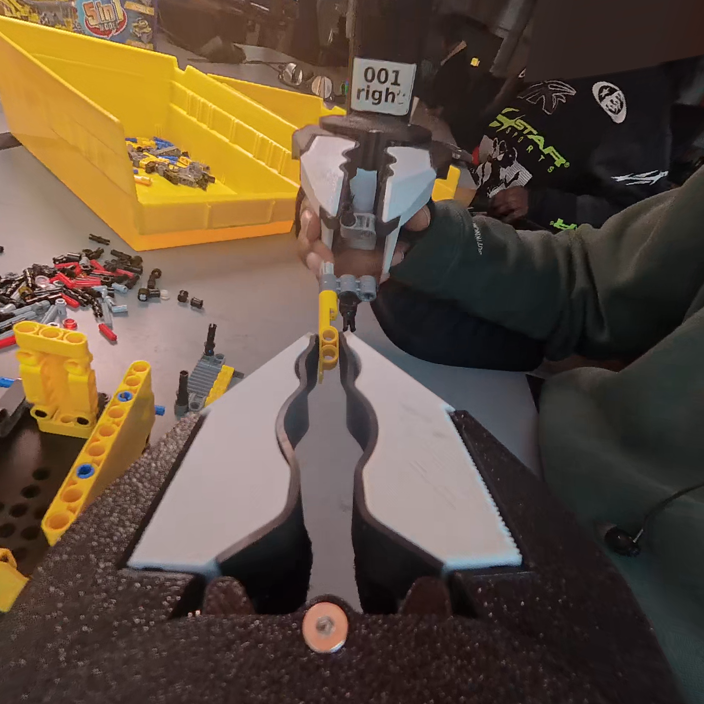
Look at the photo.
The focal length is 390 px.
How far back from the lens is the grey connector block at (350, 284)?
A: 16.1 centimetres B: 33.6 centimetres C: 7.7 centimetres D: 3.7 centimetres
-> A
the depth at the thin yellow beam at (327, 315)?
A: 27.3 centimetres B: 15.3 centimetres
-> B
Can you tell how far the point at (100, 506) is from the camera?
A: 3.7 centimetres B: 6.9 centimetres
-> B
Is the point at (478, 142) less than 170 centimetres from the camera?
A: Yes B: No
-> A
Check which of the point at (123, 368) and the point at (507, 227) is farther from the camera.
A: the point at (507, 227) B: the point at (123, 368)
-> A
